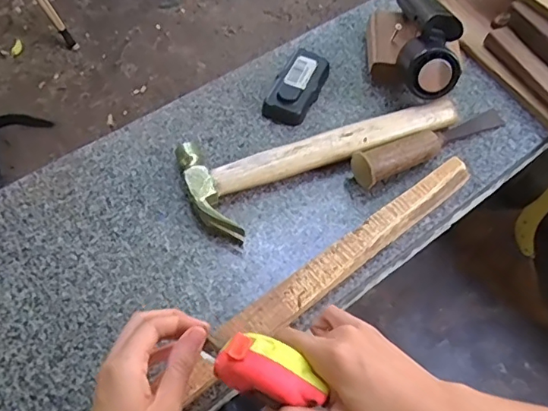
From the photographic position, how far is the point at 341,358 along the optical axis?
310 millimetres

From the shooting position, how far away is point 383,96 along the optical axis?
0.613 metres

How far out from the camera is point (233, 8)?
7.166ft

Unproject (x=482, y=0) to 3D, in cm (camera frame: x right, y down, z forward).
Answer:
(28.6, -28.1, 68.9)

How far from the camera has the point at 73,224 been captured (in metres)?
0.501

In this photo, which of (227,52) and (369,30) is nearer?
(369,30)

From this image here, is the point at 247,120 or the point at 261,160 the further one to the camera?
the point at 247,120

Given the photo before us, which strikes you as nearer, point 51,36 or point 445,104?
point 445,104

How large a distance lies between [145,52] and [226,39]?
1.092 feet

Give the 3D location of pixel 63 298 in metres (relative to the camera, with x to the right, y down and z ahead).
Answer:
(-0.194, 0.085, 0.464)

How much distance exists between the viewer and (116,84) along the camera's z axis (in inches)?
74.96

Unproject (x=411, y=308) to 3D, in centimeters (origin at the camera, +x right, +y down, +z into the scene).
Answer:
(30.8, 23.2, 112.7)

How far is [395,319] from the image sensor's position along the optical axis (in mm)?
1127

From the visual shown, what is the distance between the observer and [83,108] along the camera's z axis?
1.825 meters

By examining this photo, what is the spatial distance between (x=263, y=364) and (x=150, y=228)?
9.34 inches

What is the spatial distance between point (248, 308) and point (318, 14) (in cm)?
199.4

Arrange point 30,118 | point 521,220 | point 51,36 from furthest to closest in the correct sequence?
point 51,36, point 30,118, point 521,220

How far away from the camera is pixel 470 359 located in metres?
1.089

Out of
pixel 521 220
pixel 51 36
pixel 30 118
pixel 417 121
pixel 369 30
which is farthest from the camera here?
pixel 51 36

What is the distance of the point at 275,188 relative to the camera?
0.539m

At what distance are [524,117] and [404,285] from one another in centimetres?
59.8

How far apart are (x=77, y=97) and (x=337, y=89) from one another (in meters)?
1.498

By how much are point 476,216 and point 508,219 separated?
2.57 inches
